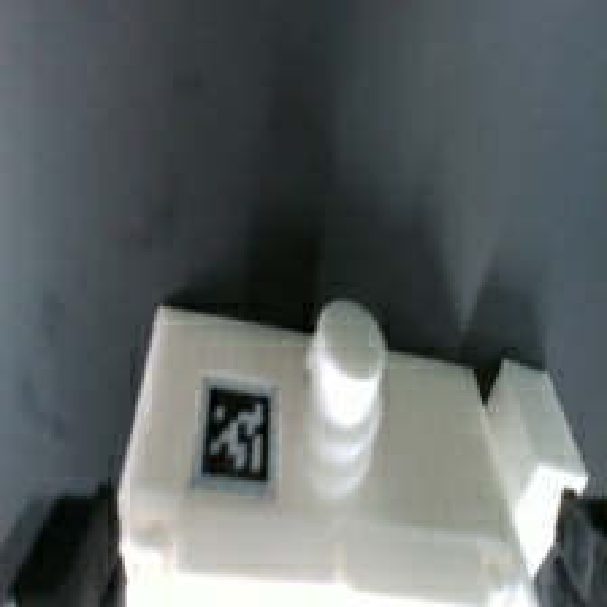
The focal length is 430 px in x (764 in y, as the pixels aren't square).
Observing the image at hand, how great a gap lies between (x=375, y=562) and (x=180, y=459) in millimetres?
58

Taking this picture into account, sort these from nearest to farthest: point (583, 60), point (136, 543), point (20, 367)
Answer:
point (136, 543) → point (583, 60) → point (20, 367)

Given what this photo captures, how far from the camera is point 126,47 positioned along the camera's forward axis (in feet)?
0.40

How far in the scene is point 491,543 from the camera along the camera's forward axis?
133mm

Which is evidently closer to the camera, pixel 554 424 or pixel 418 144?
pixel 418 144

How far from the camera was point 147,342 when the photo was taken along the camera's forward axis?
0.16 metres

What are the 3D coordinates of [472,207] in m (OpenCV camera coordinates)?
(0.056, -0.018, 0.146)

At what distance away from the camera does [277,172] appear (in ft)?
0.45

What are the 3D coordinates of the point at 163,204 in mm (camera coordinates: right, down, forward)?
(-46, -17, 139)

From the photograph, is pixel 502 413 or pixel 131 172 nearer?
pixel 131 172

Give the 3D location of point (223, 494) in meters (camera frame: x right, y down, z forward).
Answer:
(-0.024, 0.031, 0.121)

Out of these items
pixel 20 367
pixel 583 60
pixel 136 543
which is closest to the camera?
pixel 136 543

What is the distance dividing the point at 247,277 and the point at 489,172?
8.4 cm

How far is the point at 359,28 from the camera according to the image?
12.3cm

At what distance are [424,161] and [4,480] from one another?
0.18 m

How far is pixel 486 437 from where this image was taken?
6.10 inches

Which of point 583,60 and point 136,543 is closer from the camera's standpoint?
point 136,543

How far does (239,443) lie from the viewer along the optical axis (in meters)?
0.13

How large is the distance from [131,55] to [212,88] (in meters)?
0.02

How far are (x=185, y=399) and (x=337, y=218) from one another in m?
0.06

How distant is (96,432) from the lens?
0.17 meters

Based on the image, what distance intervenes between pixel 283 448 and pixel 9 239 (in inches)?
3.81

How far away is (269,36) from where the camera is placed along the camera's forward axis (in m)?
0.12
